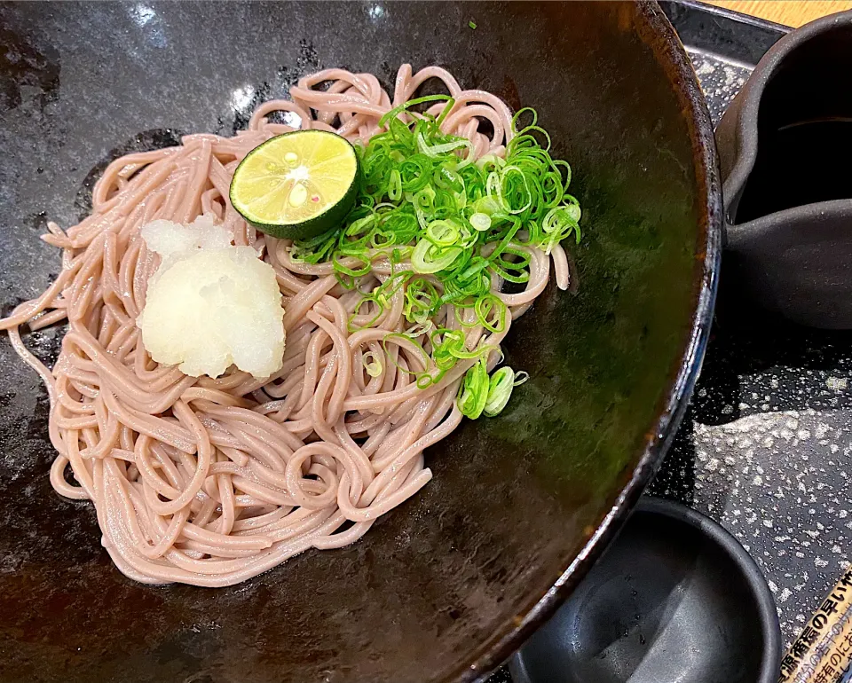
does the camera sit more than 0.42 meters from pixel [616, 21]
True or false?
False.
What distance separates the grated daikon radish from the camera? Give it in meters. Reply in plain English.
It's 0.262 meters away.
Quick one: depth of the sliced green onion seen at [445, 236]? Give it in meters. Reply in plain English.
About 0.265 meters from the camera.
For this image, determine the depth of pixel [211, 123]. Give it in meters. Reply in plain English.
Its depth is about 0.333 meters.
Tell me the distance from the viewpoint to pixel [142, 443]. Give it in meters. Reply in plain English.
About 0.281 meters.
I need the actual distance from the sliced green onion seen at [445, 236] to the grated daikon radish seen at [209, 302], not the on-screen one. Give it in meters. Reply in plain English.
Best guess: 0.069 meters.
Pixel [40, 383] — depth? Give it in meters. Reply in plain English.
0.303 meters.
